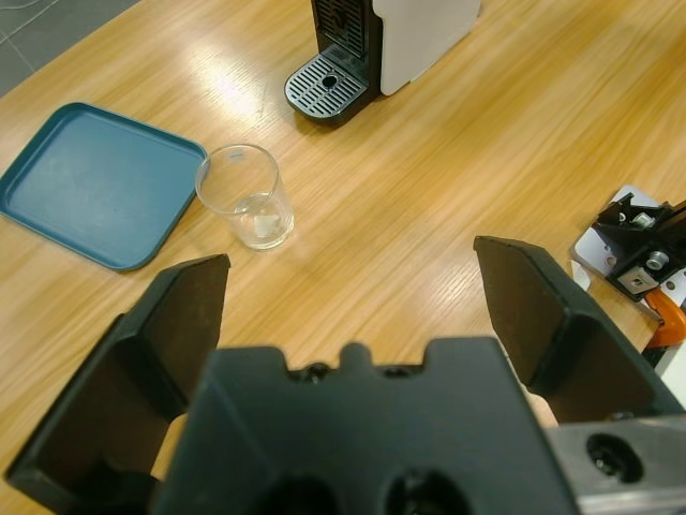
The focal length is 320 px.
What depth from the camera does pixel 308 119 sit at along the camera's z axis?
1.288 feet

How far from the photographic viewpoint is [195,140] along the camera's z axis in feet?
1.277

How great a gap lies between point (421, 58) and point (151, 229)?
1.228 feet

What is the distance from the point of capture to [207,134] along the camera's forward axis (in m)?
0.391

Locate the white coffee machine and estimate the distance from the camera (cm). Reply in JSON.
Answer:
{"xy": [422, 32], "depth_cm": 35.0}

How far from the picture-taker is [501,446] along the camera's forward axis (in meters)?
0.043

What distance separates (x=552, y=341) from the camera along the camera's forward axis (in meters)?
0.077

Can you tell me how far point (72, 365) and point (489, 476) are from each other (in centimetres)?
40.5

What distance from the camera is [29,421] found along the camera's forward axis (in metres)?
0.297

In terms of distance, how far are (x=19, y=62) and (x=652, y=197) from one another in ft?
8.243

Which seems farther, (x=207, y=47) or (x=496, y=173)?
(x=207, y=47)

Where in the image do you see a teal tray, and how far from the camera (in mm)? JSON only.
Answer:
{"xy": [87, 181], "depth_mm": 374}

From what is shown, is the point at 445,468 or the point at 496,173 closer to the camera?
the point at 445,468

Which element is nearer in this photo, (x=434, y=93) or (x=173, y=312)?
(x=173, y=312)

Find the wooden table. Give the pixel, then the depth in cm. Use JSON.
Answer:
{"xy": [450, 181], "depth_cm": 36.0}

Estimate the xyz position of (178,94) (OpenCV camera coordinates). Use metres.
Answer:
(-0.223, -0.238, 0.412)

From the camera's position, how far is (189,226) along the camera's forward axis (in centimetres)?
35.4

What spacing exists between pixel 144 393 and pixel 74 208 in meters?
0.407

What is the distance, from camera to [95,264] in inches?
13.54

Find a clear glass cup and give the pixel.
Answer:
(247, 197)

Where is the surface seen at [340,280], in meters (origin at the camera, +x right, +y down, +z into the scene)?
(-0.010, 0.002, 0.330)
